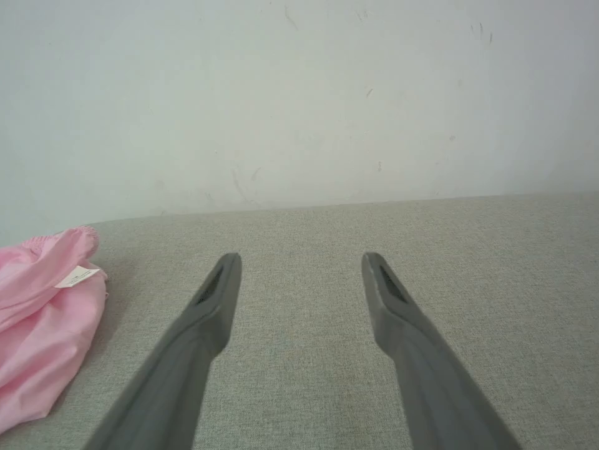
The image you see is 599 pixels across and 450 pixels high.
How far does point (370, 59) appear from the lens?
467 millimetres

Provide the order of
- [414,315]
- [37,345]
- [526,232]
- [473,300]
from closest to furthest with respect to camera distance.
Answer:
[414,315], [37,345], [473,300], [526,232]

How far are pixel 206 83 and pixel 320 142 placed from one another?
0.667 ft

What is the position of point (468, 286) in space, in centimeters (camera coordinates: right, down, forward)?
(16.1, 5.9, 28.0)

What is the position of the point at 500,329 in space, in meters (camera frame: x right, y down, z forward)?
(0.167, 0.086, 0.238)

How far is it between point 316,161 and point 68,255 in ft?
1.300

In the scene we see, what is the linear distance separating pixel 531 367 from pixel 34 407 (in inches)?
14.24

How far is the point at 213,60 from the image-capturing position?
470 millimetres

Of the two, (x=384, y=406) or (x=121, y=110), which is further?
(x=121, y=110)

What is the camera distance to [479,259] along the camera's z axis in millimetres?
311

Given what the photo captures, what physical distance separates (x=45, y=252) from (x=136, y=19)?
36.1 cm

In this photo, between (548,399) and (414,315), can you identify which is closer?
(414,315)

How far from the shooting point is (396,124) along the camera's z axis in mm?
521

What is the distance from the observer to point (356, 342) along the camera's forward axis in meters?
0.241

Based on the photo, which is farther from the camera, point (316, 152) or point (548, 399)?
point (316, 152)

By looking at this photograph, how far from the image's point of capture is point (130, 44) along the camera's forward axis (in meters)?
0.458

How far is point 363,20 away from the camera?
1.445 ft

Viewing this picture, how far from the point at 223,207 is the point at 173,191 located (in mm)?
95

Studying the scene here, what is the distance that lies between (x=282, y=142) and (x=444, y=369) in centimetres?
51.5

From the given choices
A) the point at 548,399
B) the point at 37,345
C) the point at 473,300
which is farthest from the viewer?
the point at 473,300

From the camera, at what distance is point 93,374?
0.240m

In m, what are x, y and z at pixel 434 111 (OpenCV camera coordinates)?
(0.227, -0.191, 0.509)

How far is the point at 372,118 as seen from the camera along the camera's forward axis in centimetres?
51.7
